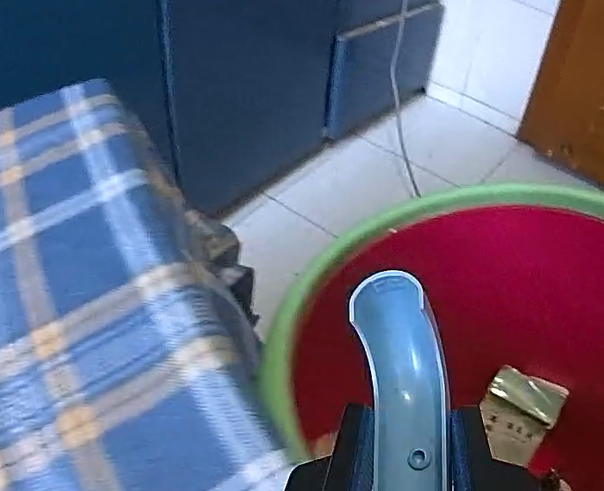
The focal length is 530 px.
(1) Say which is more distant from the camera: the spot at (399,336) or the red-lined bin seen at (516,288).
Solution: the red-lined bin seen at (516,288)
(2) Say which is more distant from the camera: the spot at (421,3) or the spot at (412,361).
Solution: the spot at (421,3)
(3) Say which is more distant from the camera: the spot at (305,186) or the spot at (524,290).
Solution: the spot at (305,186)
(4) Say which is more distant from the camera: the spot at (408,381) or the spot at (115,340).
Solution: the spot at (115,340)
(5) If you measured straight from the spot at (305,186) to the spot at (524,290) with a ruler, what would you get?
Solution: about 80.9 cm
